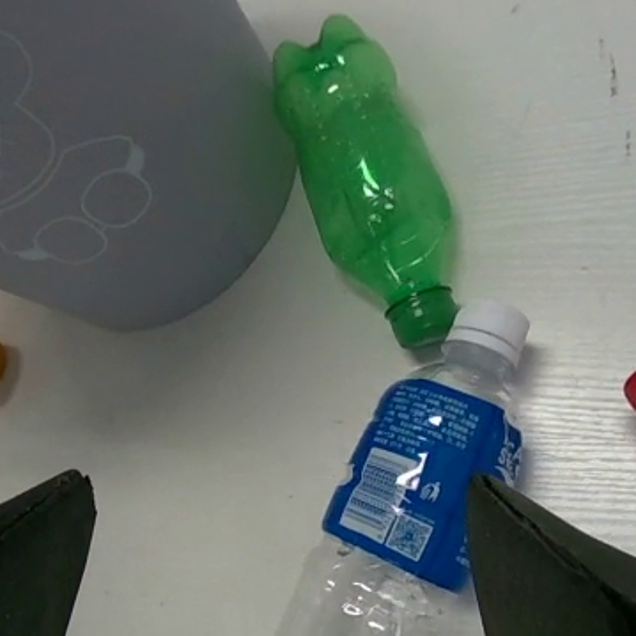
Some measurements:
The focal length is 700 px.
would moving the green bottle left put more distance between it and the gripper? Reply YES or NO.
NO
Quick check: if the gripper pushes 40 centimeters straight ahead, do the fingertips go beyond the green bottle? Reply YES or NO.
YES
